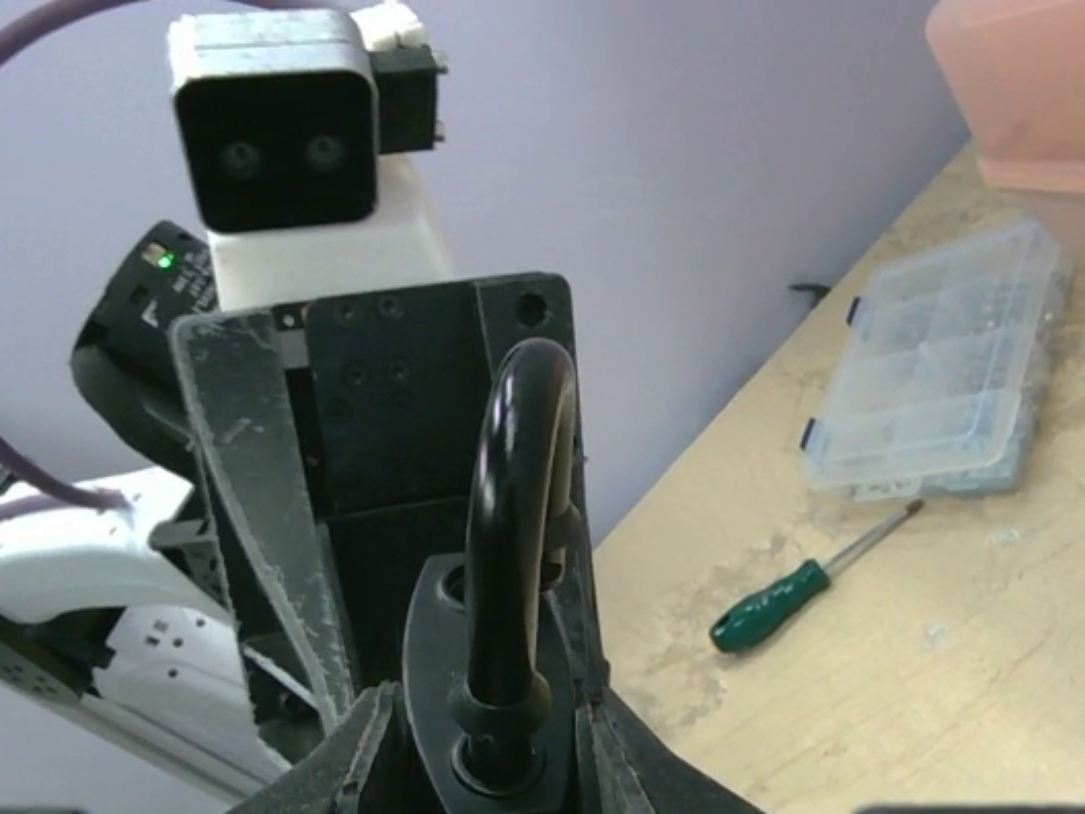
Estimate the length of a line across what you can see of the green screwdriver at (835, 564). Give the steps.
True size ≈ 15.6 cm
Edges: (716, 644), (920, 509)
Apparent size = √((920 − 716)² + (644 − 509)²) = 245 px
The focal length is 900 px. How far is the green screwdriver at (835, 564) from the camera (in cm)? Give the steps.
Distance from the camera = focal length × true size ÷ apparent size = 900 × 15.6 ÷ 245 = 57.3 cm
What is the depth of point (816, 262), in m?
0.808
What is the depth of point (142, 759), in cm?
80.1
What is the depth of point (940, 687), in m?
0.483
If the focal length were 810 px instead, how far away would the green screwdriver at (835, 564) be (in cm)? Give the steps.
Distance from the camera = focal length × true size ÷ apparent size = 810 × 15.6 ÷ 245 = 51.6 cm
